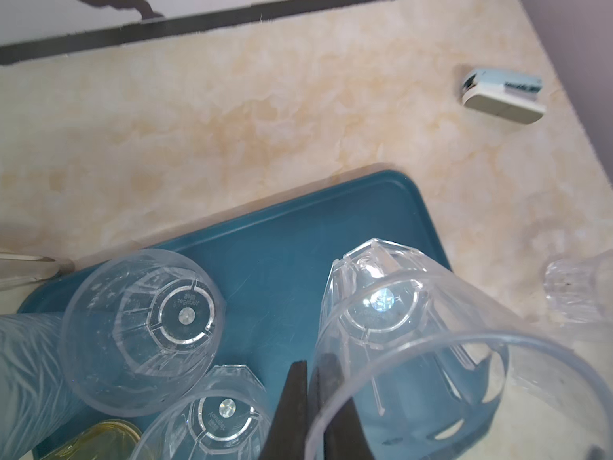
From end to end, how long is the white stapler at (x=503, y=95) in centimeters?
9.6 cm
